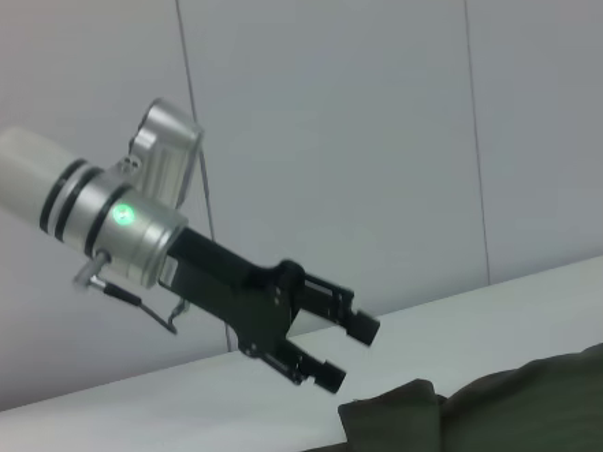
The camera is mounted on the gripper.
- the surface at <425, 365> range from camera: 77.8cm
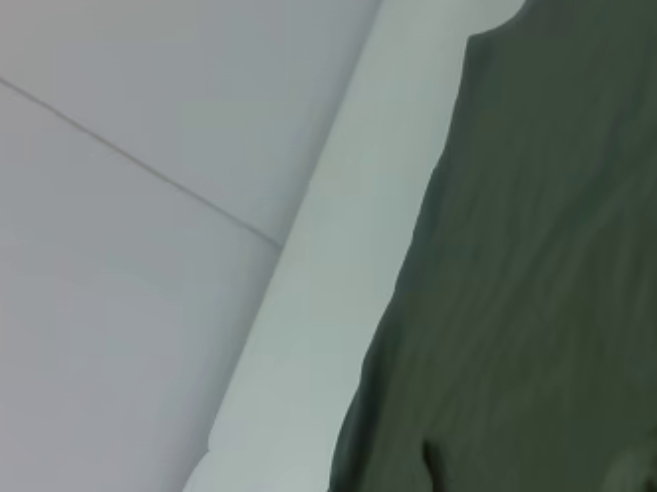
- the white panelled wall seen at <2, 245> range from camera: 103.6cm
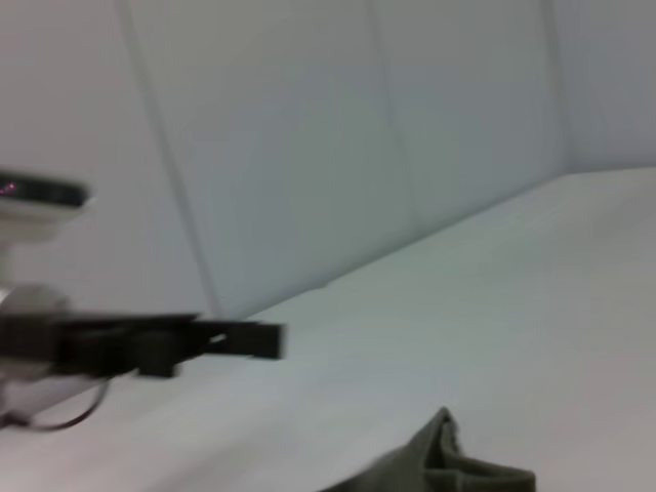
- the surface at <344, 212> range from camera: 100.6cm
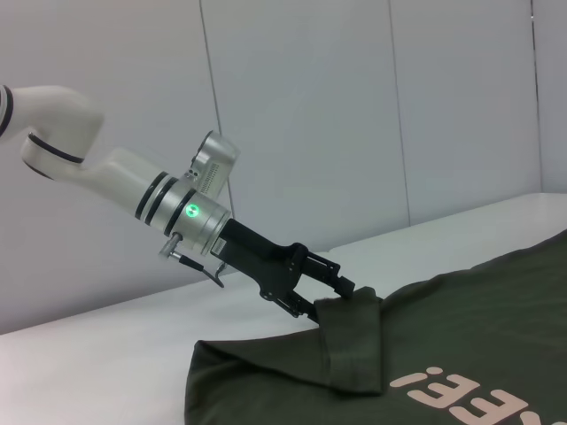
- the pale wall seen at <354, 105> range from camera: 104.3cm
